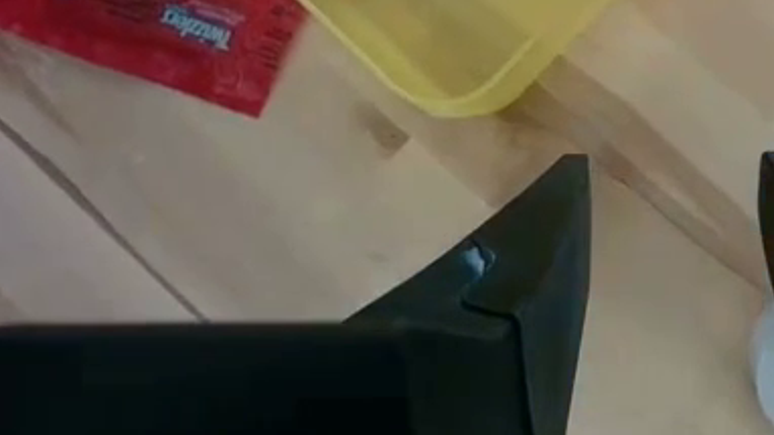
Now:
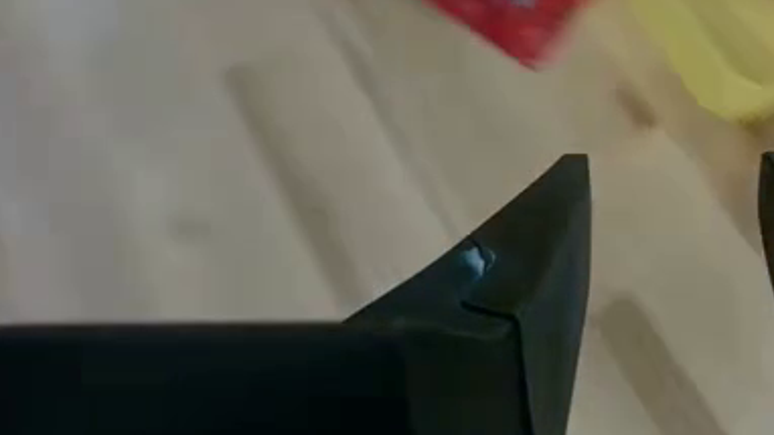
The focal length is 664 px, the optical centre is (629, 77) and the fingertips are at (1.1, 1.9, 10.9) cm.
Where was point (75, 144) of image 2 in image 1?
out of view
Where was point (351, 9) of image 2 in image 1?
[29, 103]
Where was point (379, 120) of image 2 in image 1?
[96, 220]
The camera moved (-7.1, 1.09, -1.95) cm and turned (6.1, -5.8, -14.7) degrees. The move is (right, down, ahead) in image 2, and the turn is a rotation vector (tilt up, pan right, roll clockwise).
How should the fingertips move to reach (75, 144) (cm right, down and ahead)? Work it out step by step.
Match in image 1: out of view, so can't triangulate
Estimated depth ~ 24.1 cm
Right of the camera ~ -20.4 cm
Down from the camera ~ 2.5 cm
From the fingertips = (right, down, depth) - fingertips = (-20.4, 2.5, 24.1) - (1.1, 1.9, 10.9) = (-21.5, 0.6, 13.2) cm
Between the fingers? no
